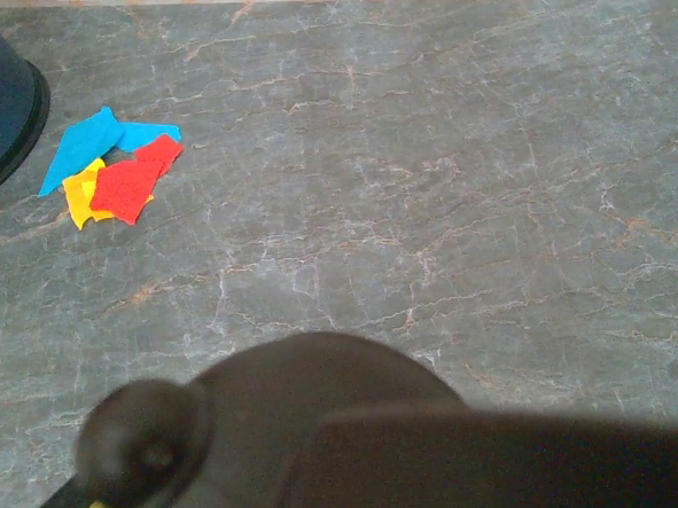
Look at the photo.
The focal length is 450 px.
How far does the surface at (314, 260) lie from the point of view of this shot? I need it in mm.
The camera sees the surface at (314, 260) at a depth of 330 millimeters.
distance camera the surface at (439, 286)
I need it in mm.
In this image, the depth of the surface at (439, 286) is roughly 312 millimeters.
i need the depth for the surface at (103, 59)
I need it in mm.
The surface at (103, 59) lies at roughly 458 millimeters from the camera.
Camera distance of the surface at (60, 282)? I need it in mm.
Seen from the camera, the surface at (60, 282) lies at a depth of 342 millimeters.
please estimate depth for the surface at (575, 25)
I need it in mm.
The camera sees the surface at (575, 25) at a depth of 414 millimeters.
I need to know which of the surface at (137, 154) and the surface at (132, 275) is farther from the camera.
Of the surface at (137, 154) and the surface at (132, 275), the camera is farther from the surface at (137, 154).
Now find how far the surface at (60, 282) is from the surface at (575, 25). I need it in mm.
A straight line from the surface at (575, 25) to the surface at (60, 282) would be 502 millimeters long.
